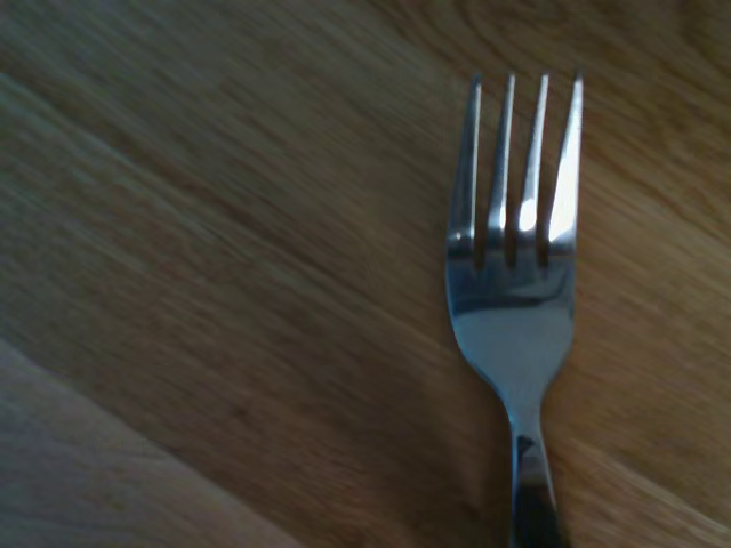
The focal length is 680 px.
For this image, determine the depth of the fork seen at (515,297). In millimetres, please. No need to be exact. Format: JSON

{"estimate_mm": 146}

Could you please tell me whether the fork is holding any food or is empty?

The fork is empty, with no food on it.

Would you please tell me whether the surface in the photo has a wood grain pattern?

Yes, it does.

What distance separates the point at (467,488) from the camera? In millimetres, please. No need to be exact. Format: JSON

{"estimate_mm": 148}

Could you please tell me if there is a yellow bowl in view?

No, there isn't.

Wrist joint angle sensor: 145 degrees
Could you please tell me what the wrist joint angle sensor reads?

The wrist joint angle sensor reads 145 degrees.

